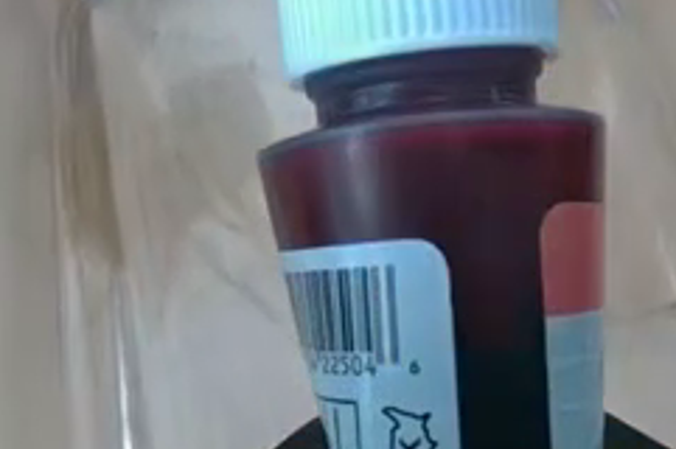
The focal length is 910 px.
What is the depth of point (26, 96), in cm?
22.5
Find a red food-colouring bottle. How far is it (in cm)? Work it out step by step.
Location: (438, 192)
Endpoints: (287, 276), (598, 268)
Apparent span = sqrt((598 - 287)**2 + (276 - 268)**2) = 311 px
Actual span ~ 2.7 cm
Distance = focal length * actual span / apparent span = 910 * 2.7 / 311 = 7.9 cm
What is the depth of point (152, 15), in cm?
23.7
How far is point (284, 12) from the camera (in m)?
0.08
